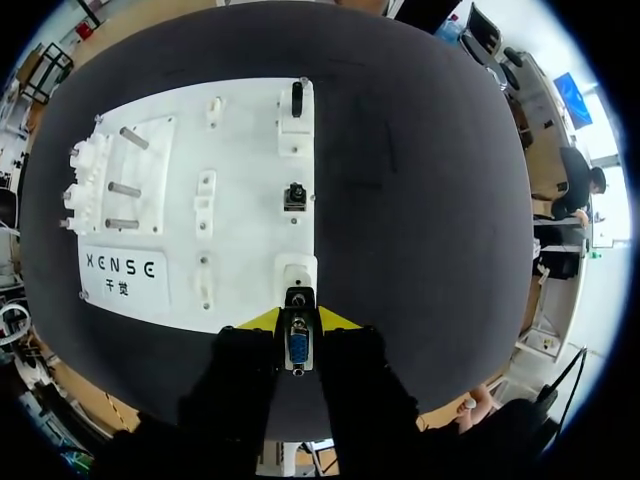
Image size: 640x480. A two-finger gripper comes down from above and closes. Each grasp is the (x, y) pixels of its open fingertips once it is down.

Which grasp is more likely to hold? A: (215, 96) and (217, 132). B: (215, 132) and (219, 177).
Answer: A

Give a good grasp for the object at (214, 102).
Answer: [[199, 113], [231, 113]]

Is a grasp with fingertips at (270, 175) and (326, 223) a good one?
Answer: Yes

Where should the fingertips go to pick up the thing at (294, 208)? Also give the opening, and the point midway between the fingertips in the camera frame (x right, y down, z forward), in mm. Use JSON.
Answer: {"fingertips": [[270, 201], [317, 202]], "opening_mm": 39, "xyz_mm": [-12, -26, 173]}

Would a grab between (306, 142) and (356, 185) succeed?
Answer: No

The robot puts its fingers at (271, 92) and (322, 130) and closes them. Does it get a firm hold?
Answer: Yes

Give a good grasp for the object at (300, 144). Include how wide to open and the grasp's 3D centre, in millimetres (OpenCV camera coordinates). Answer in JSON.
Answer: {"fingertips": [[276, 112], [314, 113]], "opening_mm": 31, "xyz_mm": [-10, -100, 154]}

